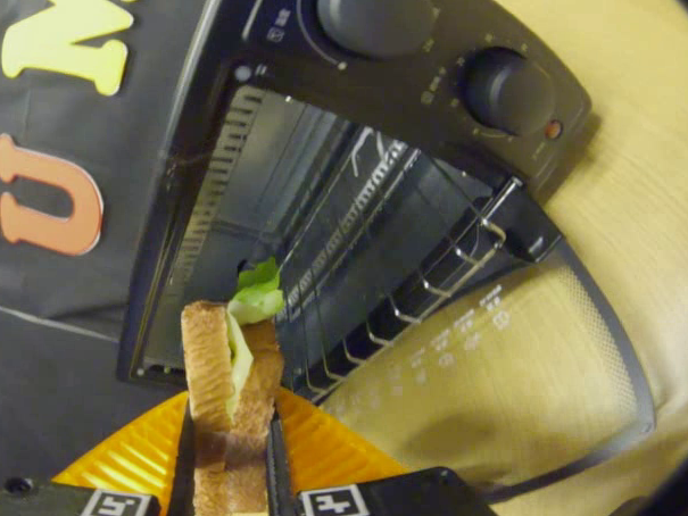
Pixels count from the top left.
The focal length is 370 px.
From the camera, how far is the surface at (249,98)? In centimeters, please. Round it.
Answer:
Somewhere near 12 centimeters.
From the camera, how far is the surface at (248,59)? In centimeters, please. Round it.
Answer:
Somewhere near 11 centimeters.
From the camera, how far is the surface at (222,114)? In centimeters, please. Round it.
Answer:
Somewhere near 12 centimeters.
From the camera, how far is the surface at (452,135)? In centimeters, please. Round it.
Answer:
Somewhere near 15 centimeters.
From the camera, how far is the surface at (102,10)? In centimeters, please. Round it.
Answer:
Somewhere near 39 centimeters.
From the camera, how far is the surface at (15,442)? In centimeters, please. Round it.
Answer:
Somewhere near 57 centimeters.
